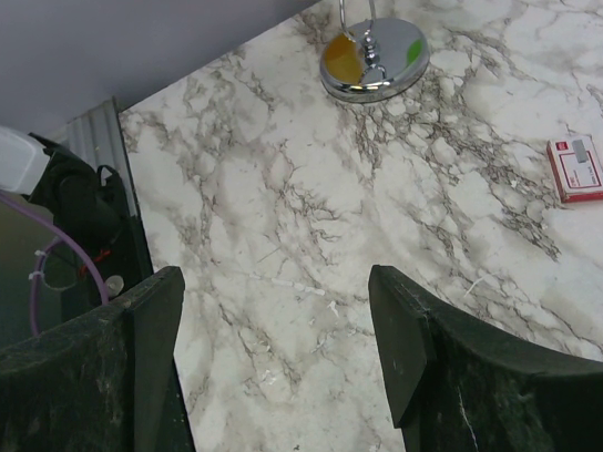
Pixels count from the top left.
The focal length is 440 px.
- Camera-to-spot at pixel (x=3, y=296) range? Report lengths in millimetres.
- That's 575 millimetres.
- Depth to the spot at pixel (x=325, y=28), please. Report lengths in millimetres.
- The depth is 664 millimetres.
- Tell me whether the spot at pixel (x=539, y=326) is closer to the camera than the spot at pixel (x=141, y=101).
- Yes.
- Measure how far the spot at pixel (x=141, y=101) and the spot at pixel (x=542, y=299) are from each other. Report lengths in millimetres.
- Just about 641 millimetres.
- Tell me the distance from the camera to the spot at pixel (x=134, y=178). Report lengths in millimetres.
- Depth: 623 millimetres.
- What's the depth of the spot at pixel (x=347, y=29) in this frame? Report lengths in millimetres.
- Maybe 600 millimetres.
